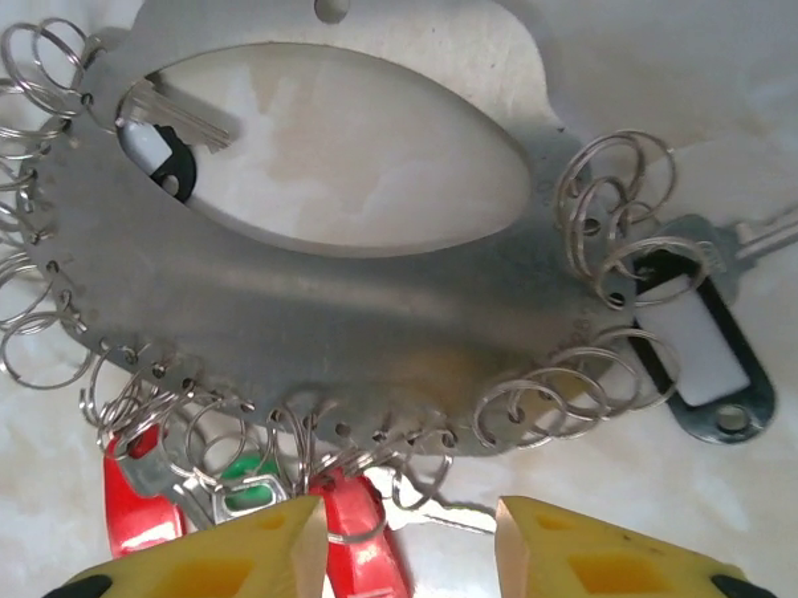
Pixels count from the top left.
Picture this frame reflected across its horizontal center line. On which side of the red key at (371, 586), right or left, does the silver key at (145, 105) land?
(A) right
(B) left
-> (B) left
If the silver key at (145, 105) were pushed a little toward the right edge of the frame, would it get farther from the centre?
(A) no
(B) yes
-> (A) no
